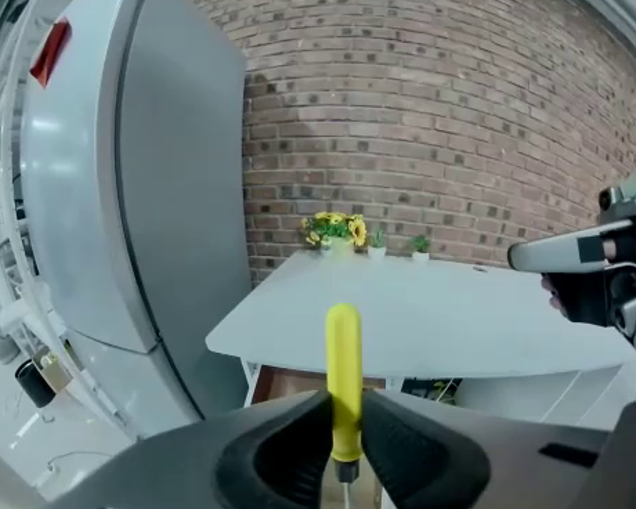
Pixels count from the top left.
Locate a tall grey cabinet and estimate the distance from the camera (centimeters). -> column 167, row 201, 41.5 centimeters
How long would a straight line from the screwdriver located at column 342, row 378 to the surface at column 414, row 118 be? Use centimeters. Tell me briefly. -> Just about 84.0 centimeters.
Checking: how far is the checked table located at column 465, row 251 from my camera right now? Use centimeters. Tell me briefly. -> I don't see any checked table in this image.
